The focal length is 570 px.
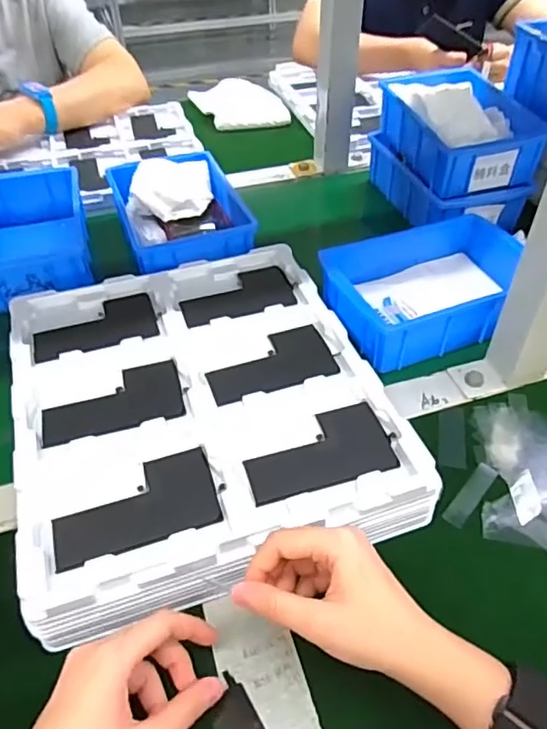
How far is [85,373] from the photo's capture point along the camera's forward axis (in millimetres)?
467

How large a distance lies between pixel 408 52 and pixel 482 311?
670mm

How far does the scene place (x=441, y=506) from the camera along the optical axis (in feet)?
1.38

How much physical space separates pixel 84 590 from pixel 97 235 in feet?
1.65

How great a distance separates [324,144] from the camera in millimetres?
793

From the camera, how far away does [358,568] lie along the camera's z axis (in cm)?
31.0

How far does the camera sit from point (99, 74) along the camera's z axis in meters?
0.89

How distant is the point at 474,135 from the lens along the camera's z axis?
25.92 inches

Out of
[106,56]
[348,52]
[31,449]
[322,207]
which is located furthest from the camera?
[106,56]

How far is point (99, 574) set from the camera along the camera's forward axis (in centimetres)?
33.9

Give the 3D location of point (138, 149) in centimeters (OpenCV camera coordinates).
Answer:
(-19.7, -31.4, 84.0)

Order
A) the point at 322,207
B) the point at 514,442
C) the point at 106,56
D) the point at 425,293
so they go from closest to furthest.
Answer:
the point at 514,442, the point at 425,293, the point at 322,207, the point at 106,56

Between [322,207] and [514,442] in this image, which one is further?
[322,207]

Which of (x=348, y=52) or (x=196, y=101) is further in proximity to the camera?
(x=196, y=101)

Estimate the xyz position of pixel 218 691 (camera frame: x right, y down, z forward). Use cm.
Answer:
(-3.2, 18.7, 32.1)

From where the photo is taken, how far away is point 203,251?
59.9 cm

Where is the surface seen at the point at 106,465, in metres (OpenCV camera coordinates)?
(-0.118, 0.071, 0.399)

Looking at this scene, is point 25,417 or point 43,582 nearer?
point 43,582

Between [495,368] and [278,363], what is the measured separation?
0.658ft

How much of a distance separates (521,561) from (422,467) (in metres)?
0.10

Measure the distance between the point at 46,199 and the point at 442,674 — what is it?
66.0 cm

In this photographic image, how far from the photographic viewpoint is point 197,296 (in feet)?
1.78

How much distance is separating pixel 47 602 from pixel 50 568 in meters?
0.02
